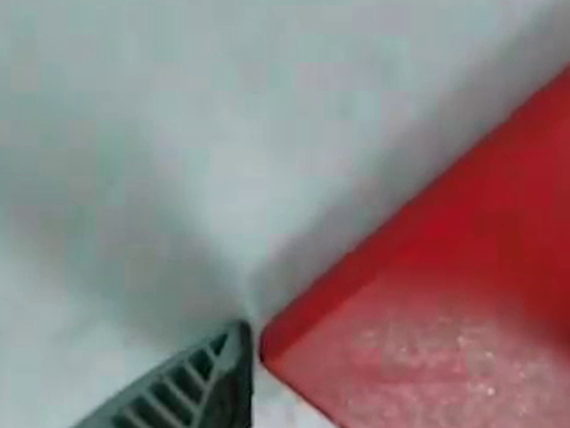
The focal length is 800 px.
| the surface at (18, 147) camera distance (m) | 0.105 |
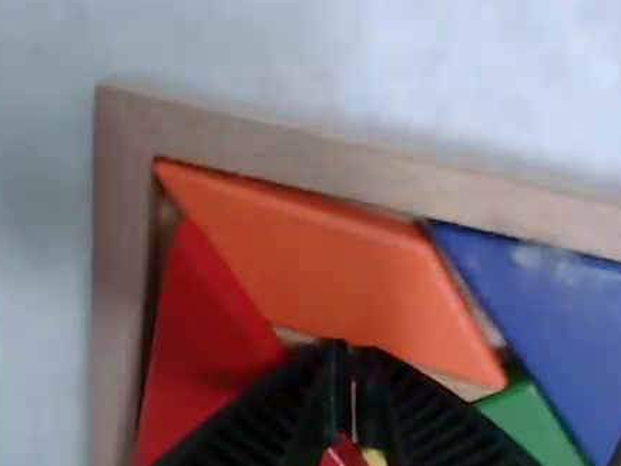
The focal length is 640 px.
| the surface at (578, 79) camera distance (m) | 0.099 |
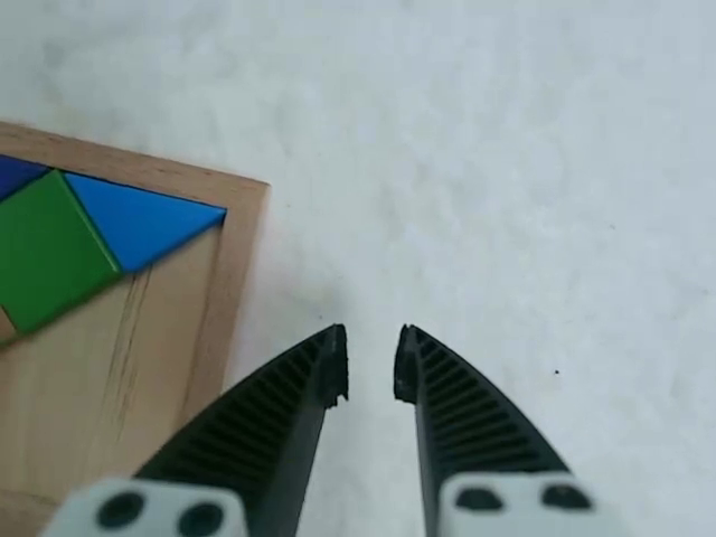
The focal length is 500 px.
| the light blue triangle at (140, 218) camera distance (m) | 0.143 |
